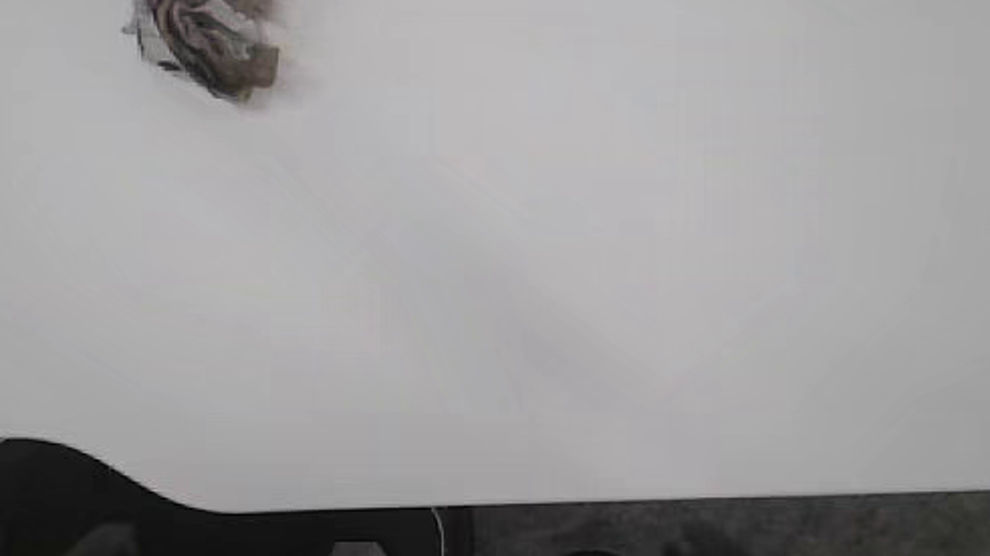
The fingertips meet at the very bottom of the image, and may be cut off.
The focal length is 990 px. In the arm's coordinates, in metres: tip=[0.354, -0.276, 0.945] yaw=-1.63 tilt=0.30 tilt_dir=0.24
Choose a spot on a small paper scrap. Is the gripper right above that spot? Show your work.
Small paper scrap: pixel (204, 3)
Where the gripper would land: (434, 349)
Gap right in the picture ≈ -0.060 m
Gap up in the picture ≈ 0.093 m
Picture right, in the arm's axes = (cos(yaw), sin(yaw)) = (cos(-1.63), sin(-1.63)) = (-0.059, -0.998)
Picture up, in the arm's axes = (-sin(yaw), cos(yaw)) = (0.998, -0.059)
Move = gap right × picture right + gap up × picture up = -0.060 × (-0.059, -0.998) + 0.093 × (0.998, -0.059) = (0.096, 0.054) m
Target = tip + move = (0.354, -0.276) + (0.096, 0.054) = (0.450, -0.222) m
Length of the move = √(0.096² + 0.054²) = 0.110 m
Lined up (within 0.02 m)? 0.110 ≥ 0.02, so no
